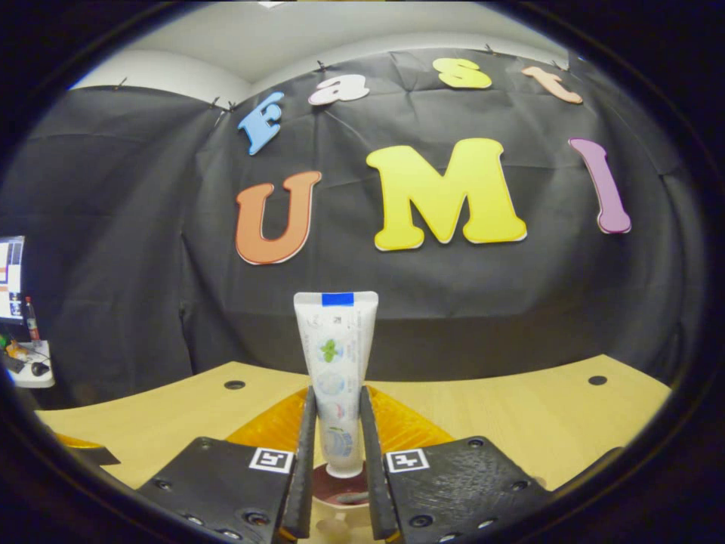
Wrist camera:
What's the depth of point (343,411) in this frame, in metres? about 0.114 metres
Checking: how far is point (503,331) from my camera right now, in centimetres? about 44.7 centimetres
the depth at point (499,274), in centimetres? about 46.4 centimetres
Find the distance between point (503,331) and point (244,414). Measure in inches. about 22.0 inches
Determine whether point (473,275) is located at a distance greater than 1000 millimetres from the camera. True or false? false
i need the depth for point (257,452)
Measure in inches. about 2.2 inches
